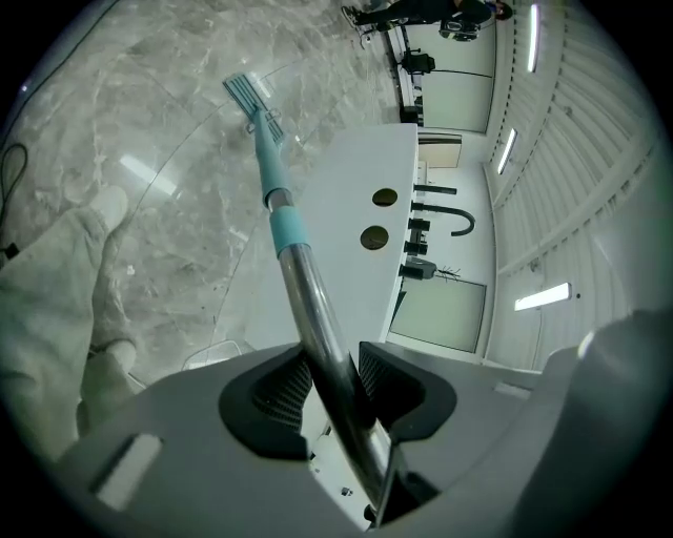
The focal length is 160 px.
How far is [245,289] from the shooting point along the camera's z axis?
63.4 cm

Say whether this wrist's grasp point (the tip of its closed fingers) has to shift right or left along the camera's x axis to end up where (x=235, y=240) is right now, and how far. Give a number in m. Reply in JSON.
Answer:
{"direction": "left", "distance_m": 0.398}

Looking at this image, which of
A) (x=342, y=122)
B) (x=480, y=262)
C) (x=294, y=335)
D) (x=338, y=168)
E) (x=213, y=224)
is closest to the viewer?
(x=213, y=224)

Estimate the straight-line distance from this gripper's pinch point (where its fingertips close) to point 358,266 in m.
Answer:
0.477

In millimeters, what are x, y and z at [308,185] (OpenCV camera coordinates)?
(-152, -468, 833)

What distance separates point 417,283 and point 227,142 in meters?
3.967

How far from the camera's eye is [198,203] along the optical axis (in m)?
0.396

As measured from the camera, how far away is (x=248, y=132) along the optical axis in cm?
46.2

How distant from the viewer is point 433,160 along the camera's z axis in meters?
3.951

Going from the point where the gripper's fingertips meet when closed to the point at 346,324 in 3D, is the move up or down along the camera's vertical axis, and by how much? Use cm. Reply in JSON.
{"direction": "down", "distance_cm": 13.9}

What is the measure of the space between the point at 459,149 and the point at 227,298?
6.240 metres

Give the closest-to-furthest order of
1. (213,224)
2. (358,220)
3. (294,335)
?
(213,224) < (294,335) < (358,220)

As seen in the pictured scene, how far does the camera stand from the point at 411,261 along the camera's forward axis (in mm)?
3318

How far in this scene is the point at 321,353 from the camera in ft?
0.280

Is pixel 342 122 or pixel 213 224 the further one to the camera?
pixel 342 122

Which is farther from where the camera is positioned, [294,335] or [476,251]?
[476,251]

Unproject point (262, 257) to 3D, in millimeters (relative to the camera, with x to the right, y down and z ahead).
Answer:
(-335, -46, 688)

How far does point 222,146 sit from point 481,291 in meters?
4.711

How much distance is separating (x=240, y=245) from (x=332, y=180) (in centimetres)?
56.4

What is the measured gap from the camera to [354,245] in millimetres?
610

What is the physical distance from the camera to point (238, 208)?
532 millimetres

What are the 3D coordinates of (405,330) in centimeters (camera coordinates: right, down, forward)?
(160.3, 144.1, 333.5)

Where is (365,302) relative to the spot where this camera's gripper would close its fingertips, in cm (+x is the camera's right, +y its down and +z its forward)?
(9.3, 6.3, 41.5)

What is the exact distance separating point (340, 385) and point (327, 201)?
0.772 metres

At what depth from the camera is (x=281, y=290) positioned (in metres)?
0.659

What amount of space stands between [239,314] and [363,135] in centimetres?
125.3

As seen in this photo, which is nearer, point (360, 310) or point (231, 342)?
point (360, 310)
